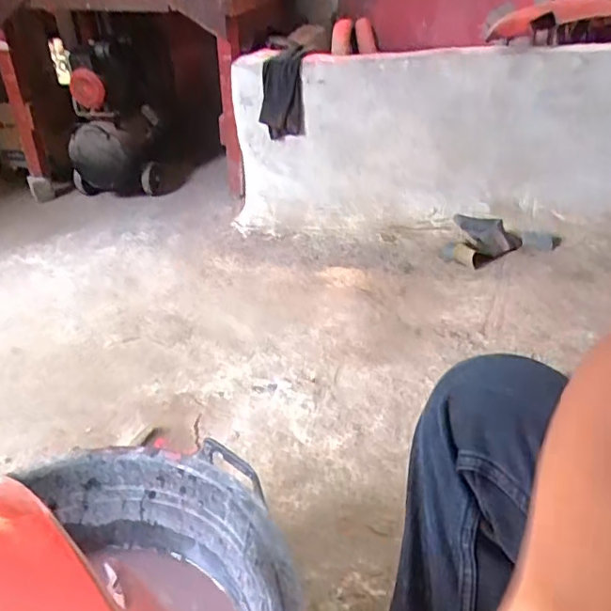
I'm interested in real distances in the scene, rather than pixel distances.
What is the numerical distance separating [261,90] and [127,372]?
803mm

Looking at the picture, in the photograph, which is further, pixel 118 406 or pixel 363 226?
pixel 363 226

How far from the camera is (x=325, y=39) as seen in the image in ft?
5.317

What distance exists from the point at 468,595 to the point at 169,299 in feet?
3.729

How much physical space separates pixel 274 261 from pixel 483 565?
1155mm

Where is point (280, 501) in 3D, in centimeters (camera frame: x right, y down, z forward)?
(-3.8, 29.6, 85.6)

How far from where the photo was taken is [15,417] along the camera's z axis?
3.535ft

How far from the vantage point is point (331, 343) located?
1189mm

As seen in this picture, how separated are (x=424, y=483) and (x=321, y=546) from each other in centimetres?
39.2

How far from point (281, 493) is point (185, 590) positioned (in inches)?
8.87

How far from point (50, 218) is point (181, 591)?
156.1 cm

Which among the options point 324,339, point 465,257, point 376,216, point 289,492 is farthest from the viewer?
point 376,216

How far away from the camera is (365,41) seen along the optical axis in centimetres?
153.4

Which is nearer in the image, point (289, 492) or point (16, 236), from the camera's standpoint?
point (289, 492)

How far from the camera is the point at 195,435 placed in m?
1.006

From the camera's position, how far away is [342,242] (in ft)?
5.220

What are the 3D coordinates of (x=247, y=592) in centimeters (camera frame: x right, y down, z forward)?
(-6.4, 31.9, 62.9)

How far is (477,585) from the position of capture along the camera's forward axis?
398 millimetres

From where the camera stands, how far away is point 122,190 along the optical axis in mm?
2020

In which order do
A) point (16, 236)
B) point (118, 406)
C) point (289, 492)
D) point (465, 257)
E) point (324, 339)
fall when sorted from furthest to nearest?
point (16, 236) > point (465, 257) > point (324, 339) > point (118, 406) > point (289, 492)

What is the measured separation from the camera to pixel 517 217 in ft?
4.984

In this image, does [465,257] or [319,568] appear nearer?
[319,568]

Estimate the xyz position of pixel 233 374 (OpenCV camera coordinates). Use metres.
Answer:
(-0.144, 0.138, 1.136)
